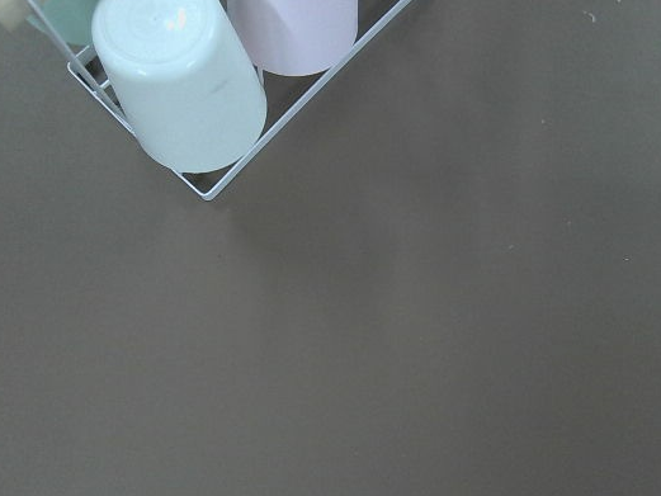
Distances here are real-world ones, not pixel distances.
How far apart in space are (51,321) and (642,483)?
0.412 m

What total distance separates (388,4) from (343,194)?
0.146 metres

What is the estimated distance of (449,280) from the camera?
0.407 meters

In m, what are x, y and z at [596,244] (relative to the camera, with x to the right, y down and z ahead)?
(0.189, -0.003, 0.413)

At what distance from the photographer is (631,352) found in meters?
0.403

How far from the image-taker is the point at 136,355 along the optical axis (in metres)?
0.393

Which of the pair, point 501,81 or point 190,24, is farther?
point 501,81

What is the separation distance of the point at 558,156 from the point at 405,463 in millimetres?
241

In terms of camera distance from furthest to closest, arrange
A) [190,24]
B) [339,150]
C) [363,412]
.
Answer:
[339,150] > [363,412] > [190,24]

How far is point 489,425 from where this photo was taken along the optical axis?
0.393 m

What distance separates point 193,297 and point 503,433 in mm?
228

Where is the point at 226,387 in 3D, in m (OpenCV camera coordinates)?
(-0.069, 0.093, 0.392)

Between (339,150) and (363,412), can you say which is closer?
(363,412)

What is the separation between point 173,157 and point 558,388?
29.2 centimetres

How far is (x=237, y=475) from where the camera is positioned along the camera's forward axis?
1.259 feet

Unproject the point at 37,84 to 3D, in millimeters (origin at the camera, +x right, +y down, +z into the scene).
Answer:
(-202, -113, 418)

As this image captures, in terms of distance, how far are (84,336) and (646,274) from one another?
0.389 meters

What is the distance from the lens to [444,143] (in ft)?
1.381

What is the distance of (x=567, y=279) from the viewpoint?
409mm

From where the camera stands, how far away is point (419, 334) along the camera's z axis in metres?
0.401

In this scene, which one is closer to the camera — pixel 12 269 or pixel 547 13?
pixel 12 269

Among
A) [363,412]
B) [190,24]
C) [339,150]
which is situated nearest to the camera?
[190,24]

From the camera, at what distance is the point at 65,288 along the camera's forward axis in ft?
1.306
